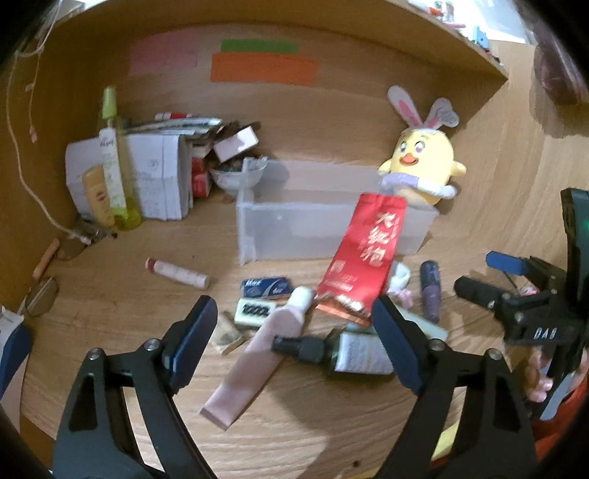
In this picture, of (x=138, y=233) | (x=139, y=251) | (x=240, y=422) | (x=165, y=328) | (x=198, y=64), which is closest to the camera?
(x=240, y=422)

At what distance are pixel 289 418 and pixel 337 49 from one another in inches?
22.30

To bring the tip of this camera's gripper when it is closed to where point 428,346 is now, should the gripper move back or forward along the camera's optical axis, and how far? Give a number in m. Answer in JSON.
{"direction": "back", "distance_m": 0.064}

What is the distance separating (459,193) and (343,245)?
15.41 inches

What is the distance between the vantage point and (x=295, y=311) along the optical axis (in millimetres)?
188

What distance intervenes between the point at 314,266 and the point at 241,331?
120mm

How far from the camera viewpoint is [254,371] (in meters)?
0.139

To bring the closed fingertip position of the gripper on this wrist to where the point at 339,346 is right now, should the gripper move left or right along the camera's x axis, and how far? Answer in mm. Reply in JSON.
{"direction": "right", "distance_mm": 31}

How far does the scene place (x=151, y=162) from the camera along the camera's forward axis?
10.34 inches

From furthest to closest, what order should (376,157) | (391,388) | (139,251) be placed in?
1. (376,157)
2. (139,251)
3. (391,388)

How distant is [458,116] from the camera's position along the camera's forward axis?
0.362m

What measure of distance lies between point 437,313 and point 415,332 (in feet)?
0.522

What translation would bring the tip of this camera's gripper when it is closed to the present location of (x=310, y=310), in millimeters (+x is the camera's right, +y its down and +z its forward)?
(16, 36, 83)

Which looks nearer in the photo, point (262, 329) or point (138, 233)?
point (262, 329)

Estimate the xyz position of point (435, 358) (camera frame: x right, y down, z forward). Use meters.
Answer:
(0.050, 0.043, 0.060)

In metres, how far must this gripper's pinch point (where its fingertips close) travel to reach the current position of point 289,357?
0.074

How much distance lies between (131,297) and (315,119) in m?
0.449

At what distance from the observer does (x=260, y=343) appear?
0.501 feet

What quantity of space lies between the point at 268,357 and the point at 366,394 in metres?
0.085

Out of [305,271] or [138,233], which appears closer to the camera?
[305,271]

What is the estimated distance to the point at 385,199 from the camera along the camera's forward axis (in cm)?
21.9

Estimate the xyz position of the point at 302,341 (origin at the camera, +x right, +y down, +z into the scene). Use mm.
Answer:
(5, 75, 152)

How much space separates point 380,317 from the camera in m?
0.100

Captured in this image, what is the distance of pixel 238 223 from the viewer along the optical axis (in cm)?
22.5

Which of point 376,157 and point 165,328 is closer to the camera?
point 165,328

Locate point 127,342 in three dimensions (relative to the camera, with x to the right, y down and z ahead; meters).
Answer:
(-0.154, 0.096, 0.149)

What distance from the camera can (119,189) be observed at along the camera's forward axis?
248 millimetres
